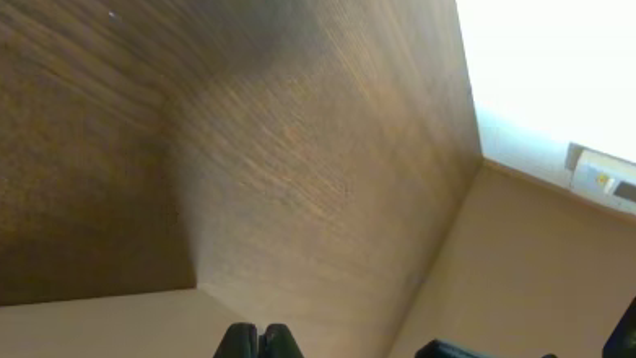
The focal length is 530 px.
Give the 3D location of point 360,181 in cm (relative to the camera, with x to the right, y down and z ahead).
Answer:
(3.6, 0.2, 47.8)

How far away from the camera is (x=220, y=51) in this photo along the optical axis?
9.89 inches

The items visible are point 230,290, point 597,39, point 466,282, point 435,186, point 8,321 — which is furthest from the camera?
point 466,282

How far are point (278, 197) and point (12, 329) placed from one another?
198 millimetres

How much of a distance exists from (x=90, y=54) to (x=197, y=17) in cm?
5.7

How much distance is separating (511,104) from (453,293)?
366 millimetres

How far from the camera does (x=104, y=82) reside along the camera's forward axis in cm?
20.0

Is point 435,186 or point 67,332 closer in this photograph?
point 67,332

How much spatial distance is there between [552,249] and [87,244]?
0.843 meters

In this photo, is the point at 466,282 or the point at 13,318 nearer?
the point at 13,318

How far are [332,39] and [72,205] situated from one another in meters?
0.199

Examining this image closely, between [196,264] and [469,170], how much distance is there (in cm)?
65.1

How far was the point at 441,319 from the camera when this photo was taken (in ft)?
2.990

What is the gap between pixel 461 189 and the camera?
88.5 cm

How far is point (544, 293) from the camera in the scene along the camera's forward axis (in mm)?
891

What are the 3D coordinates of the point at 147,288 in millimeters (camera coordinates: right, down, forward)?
(-90, 58, 273)

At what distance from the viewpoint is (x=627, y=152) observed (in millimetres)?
685

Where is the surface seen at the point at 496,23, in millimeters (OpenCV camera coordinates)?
(172, -151, 526)

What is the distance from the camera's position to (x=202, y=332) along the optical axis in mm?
260

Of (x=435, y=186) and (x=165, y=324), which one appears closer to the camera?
(x=165, y=324)

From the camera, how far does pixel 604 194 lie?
0.863m

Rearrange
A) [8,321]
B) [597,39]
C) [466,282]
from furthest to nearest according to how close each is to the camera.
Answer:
[466,282], [597,39], [8,321]

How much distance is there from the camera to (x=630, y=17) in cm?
43.3
